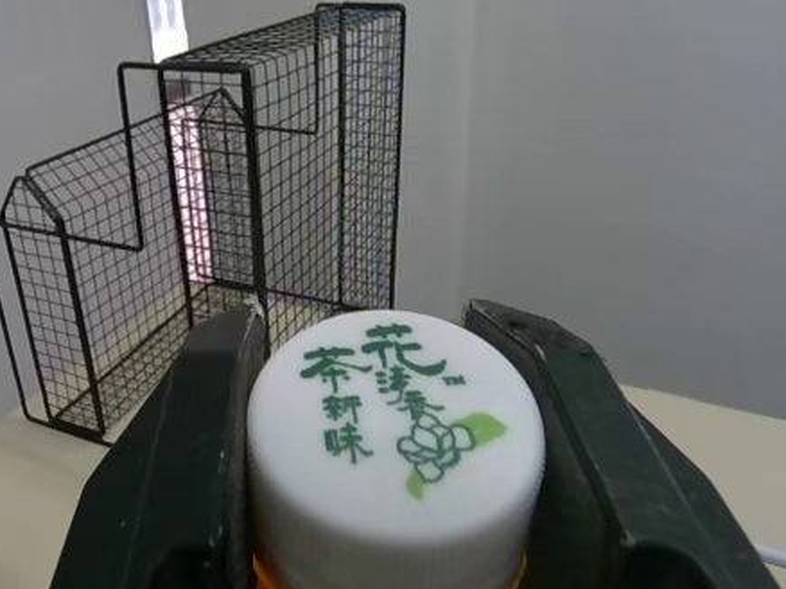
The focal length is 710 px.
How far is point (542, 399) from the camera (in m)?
0.07
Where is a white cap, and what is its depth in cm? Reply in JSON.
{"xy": [397, 453], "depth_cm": 6.7}
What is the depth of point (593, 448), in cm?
6.3
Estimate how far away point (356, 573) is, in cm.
6.4
